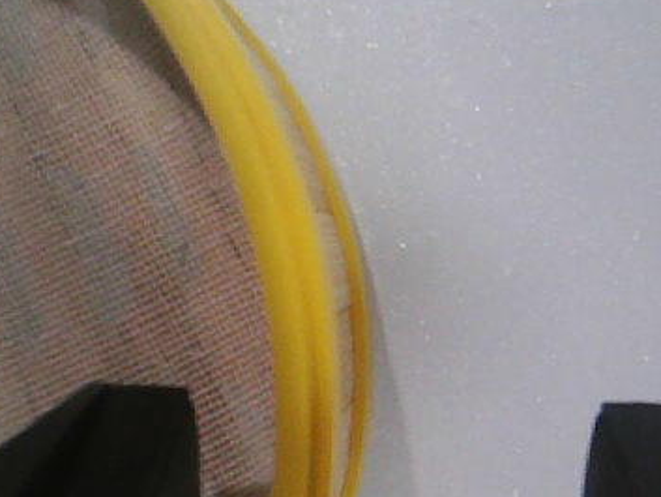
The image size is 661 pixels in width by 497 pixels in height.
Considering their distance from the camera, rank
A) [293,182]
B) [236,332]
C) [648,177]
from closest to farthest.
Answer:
[293,182] < [236,332] < [648,177]

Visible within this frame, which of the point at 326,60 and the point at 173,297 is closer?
the point at 173,297

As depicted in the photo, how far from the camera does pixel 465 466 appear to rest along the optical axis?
19.1 centimetres

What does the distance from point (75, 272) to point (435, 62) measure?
85 mm

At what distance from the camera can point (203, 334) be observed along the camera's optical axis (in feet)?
0.545

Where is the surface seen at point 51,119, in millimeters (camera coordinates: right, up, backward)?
(-50, 23, -171)

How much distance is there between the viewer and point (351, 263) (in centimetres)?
18.9

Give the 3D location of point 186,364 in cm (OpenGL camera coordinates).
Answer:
(-2.6, -2.1, -16.6)

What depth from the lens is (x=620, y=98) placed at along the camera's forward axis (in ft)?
0.625

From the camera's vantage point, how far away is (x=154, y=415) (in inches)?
4.16

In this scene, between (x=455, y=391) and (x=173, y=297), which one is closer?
(x=173, y=297)

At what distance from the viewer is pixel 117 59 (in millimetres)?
169

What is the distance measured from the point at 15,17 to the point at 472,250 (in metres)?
0.099

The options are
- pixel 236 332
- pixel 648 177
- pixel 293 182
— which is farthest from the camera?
pixel 648 177

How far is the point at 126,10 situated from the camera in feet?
0.552

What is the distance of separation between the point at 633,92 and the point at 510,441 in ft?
0.255

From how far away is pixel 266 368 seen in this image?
0.164m

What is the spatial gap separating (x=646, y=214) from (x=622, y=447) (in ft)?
0.328

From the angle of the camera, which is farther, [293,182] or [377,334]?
[377,334]

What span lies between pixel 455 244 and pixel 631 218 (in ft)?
0.122

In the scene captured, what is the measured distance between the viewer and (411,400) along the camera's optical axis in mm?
193

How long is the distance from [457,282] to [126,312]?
6.8 centimetres

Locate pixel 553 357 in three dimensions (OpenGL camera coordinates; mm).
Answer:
(47, -23, -189)
